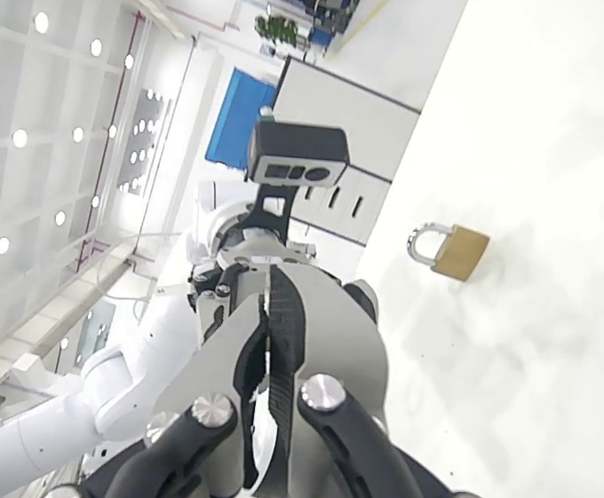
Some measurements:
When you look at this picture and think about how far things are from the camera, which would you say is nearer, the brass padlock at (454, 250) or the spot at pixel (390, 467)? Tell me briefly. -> Going with the spot at pixel (390, 467).
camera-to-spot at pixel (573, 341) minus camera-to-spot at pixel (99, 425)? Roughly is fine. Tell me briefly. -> Around -10 in, I think.
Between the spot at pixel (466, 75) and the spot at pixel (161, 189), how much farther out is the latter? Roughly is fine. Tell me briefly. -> About 230 in.
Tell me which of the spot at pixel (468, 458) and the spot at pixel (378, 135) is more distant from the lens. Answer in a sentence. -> The more distant is the spot at pixel (378, 135).
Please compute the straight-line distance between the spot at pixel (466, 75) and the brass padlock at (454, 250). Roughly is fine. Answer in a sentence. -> I'd say 10 in.
